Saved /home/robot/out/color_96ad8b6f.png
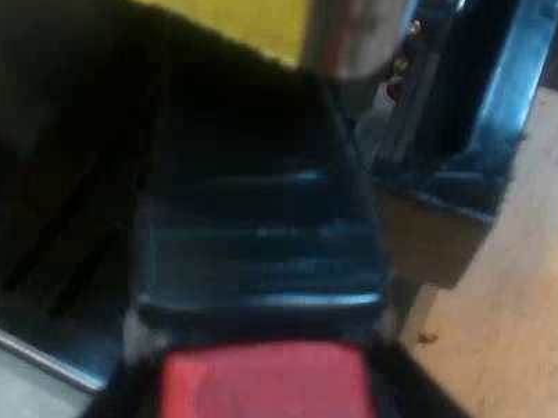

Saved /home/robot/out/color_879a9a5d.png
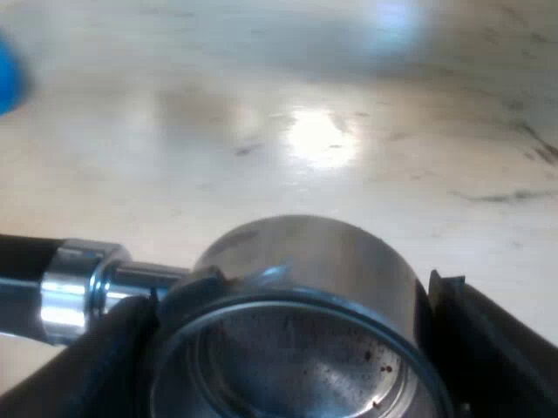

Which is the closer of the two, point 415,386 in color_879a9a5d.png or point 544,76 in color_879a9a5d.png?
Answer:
point 415,386 in color_879a9a5d.png
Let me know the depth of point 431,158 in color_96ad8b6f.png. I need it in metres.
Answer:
0.126 meters
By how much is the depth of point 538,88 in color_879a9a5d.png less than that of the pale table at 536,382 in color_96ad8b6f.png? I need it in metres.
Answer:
0.101 meters
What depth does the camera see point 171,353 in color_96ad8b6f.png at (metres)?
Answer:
0.084 meters
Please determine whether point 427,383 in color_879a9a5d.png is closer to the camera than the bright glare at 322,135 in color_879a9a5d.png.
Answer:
yes
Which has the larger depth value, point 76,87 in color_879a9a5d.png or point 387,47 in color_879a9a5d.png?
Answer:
point 76,87 in color_879a9a5d.png
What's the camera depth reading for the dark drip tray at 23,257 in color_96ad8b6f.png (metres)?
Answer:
0.246 meters
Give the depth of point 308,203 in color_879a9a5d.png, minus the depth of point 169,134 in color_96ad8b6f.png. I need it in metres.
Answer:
0.159 meters
